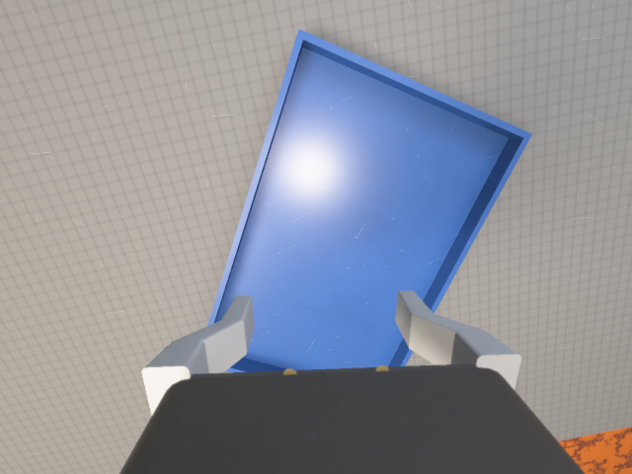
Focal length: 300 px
In the pointing direction, the distance still to close between the jaws and the tray at x=357, y=209 is 0.111 m.
The lateral and vertical move bringing the gripper in line with the tray at x=357, y=209 is 0.036 m to the right and 0.036 m up.
To grasp pixel x=490, y=24, the jaws have to slide right.
From the current fingertip position, pixel x=593, y=394 is reached by moving 0.333 m to the right, 0.195 m down and 0.122 m forward.
To be in line with pixel x=353, y=259, the fingertips should slide 0.034 m to the right.
The distance from the camera to pixel x=353, y=259 comes out to 0.286 m.
The axial distance from the jaws to pixel x=490, y=24 is 0.115 m.
